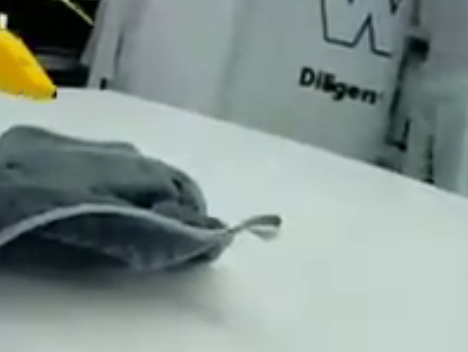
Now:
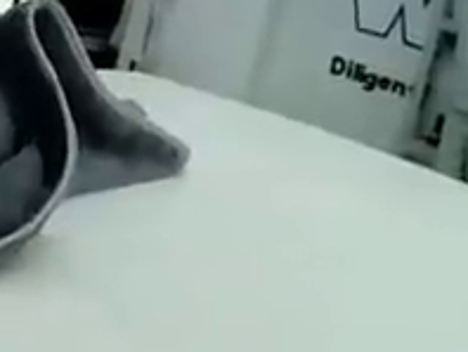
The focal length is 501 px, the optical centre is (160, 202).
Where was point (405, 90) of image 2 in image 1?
[375, 98]
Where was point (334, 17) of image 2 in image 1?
[302, 29]
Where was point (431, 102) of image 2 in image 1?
[400, 109]
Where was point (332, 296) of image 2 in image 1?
[290, 294]
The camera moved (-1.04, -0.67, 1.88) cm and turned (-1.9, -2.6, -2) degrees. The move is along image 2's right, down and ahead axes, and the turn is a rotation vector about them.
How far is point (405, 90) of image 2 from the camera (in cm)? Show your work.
Match in image 1: (375, 98)
Lens distortion: too large to triangulate
Estimated depth: about 244.4 cm
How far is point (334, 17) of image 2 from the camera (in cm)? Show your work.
Match in image 1: (302, 29)
Lens distortion: too large to triangulate
Estimated depth: about 256.8 cm
